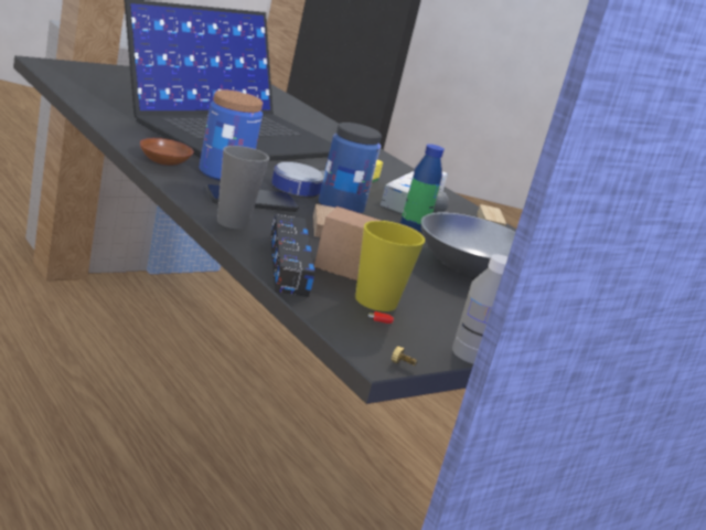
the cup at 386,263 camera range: 4 ft.
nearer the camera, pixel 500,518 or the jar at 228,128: Pixel 500,518.
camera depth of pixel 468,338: 4 ft.
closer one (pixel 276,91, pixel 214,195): Pixel 214,195.
